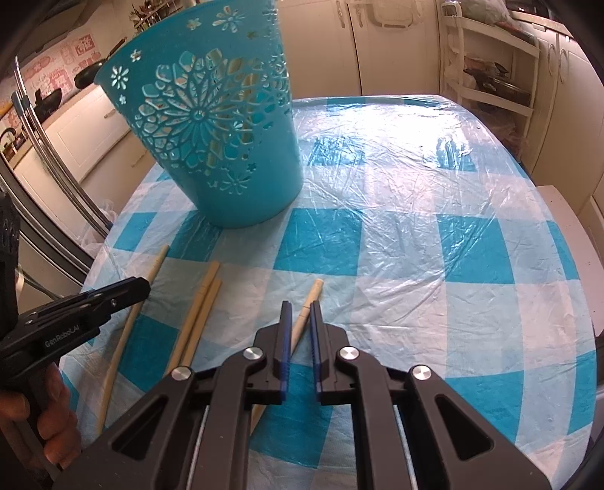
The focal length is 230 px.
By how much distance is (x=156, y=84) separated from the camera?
0.074m

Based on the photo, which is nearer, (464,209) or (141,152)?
(464,209)

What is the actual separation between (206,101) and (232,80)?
0.017 metres

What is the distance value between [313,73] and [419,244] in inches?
41.94

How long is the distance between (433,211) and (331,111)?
0.680 feet

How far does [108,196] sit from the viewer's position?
0.809m

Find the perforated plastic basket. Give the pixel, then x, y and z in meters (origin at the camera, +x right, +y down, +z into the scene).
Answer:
(226, 150), at (-0.045, -0.060, 0.122)

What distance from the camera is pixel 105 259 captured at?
0.207m

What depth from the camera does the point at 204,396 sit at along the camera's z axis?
0.064 m

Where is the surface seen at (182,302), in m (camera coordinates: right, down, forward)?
(-0.089, 0.037, 0.153)

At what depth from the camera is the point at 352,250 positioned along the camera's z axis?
14.8cm

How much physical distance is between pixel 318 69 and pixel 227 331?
111.1 cm

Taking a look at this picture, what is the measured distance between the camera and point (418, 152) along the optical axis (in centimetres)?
19.1

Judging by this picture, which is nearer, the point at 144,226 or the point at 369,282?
the point at 369,282

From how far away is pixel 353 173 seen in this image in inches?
7.53

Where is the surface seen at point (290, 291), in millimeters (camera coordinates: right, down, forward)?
(-7, 24, 141)

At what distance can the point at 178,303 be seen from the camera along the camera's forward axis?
15.3 cm

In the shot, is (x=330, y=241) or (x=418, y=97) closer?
(x=330, y=241)
